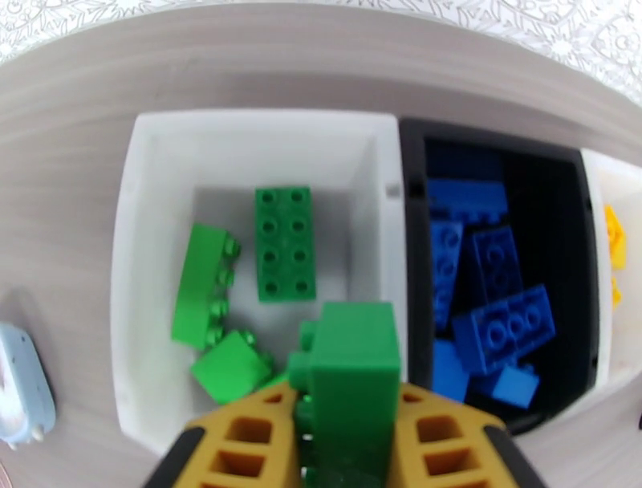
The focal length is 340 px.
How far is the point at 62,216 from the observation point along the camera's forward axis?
183 millimetres

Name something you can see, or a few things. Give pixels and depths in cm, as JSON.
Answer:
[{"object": "black bin", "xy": [413, 265], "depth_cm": 12.8}, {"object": "white bin", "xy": [153, 132], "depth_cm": 12.6}]

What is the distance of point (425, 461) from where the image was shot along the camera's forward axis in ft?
0.177

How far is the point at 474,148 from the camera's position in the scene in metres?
0.146

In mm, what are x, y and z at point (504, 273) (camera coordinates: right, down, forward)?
(104, 25, 189)

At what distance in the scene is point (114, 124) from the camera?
20.1cm

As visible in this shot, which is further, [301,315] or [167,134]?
[301,315]

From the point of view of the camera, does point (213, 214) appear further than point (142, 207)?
Yes

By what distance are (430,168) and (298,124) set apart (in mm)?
74

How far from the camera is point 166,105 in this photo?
20.8 cm

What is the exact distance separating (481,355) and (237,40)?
27.3 cm

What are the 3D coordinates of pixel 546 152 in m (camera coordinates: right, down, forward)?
(0.112, -0.043, 0.149)

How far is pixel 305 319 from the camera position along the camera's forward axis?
19.2 cm

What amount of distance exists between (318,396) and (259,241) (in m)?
0.127

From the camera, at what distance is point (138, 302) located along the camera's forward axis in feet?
0.390

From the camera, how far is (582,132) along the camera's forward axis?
0.844ft

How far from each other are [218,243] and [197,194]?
0.049 m

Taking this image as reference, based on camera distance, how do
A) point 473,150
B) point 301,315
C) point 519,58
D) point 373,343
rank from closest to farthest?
point 373,343
point 473,150
point 301,315
point 519,58
